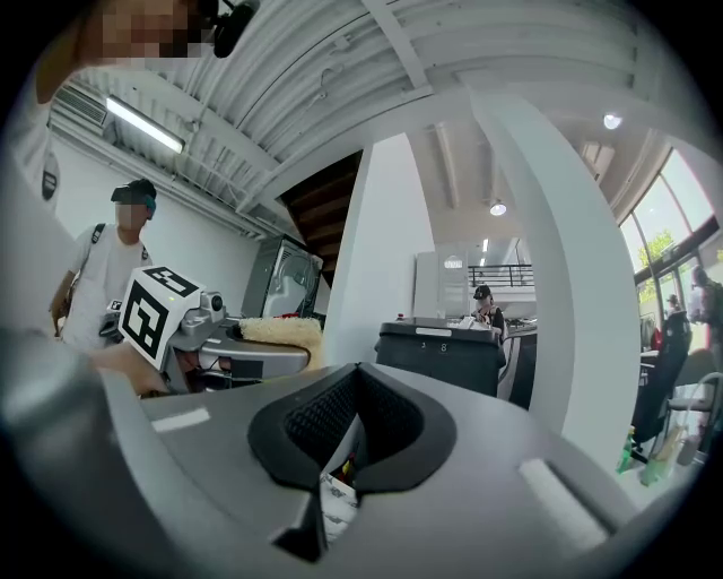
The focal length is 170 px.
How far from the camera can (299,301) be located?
1665 mm

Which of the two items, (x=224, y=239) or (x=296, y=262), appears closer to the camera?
(x=296, y=262)

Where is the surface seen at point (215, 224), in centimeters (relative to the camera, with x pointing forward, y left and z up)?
(257.5, 274.1, 109.3)

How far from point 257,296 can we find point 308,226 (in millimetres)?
1406

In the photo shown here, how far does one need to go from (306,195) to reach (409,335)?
2066 millimetres

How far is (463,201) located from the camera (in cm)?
366.2

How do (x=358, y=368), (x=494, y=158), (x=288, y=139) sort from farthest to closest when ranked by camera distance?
1. (x=494, y=158)
2. (x=288, y=139)
3. (x=358, y=368)

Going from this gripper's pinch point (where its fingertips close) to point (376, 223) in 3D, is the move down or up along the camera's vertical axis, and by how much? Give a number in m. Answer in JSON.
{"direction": "up", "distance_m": 0.452}

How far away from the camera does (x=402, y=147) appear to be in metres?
1.867

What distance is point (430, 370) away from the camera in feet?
1.909

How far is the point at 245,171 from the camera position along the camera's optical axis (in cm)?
183.7

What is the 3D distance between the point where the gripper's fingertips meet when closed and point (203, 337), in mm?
131

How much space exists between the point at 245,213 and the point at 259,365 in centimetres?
322.9

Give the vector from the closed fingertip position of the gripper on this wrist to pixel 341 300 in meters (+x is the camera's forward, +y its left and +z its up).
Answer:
(0.713, 0.081, -0.034)

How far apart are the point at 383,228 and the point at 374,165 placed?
491 mm

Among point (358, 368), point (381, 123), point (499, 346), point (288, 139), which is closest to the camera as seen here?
point (358, 368)

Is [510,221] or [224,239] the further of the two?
[510,221]

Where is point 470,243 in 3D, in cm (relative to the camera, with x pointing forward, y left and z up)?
(453.2, -331.4, 115.2)

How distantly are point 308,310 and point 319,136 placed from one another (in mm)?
1667

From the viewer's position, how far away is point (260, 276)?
5.097ft

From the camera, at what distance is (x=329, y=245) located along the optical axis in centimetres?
255.1

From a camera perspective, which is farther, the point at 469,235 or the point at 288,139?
the point at 469,235

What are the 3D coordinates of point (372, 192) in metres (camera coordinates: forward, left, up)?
(1.081, -0.084, 0.607)

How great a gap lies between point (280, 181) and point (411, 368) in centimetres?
218.8

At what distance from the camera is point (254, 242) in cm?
329.0

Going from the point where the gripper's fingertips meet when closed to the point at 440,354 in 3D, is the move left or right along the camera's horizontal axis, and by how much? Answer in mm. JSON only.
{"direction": "right", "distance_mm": 312}

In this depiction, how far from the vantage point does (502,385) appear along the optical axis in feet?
2.399
